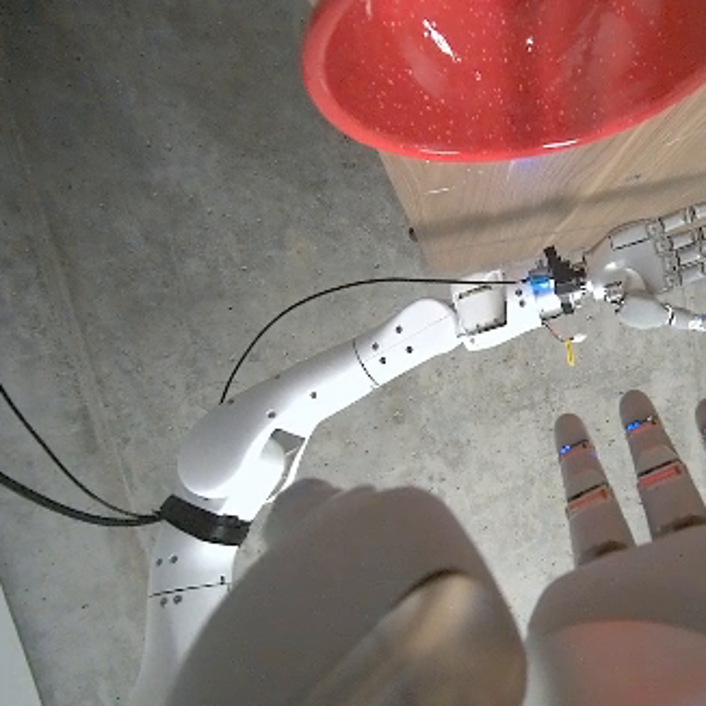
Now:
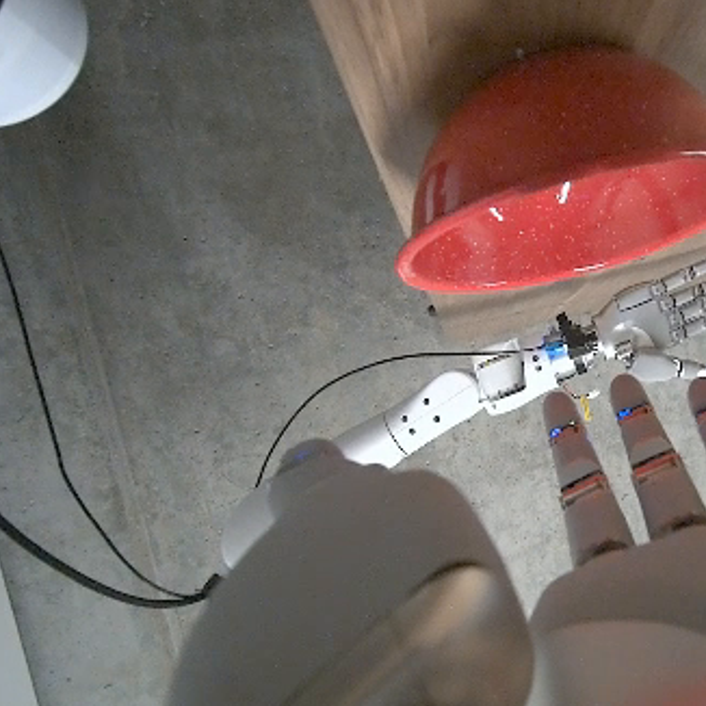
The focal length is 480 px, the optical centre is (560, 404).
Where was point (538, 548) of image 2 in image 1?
[521, 490]
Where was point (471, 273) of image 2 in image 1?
[420, 134]
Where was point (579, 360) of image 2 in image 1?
[565, 298]
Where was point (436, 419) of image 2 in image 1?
[408, 349]
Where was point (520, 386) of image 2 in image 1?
[501, 321]
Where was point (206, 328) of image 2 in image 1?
[174, 244]
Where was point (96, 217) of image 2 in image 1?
[48, 115]
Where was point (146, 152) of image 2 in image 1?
[101, 43]
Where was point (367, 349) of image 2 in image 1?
[346, 276]
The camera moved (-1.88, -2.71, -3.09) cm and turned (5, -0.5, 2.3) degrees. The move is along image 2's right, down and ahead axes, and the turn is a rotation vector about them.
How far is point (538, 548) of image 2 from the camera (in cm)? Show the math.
Same point in image 1: (521, 490)
Lens distortion: small, but non-square pixels can throw off triangulation
Estimated depth ≈ 108.8 cm
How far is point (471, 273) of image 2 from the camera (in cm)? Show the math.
Same point in image 1: (420, 134)
Lens distortion: small, but non-square pixels can throw off triangulation
Estimated depth ≈ 26.6 cm
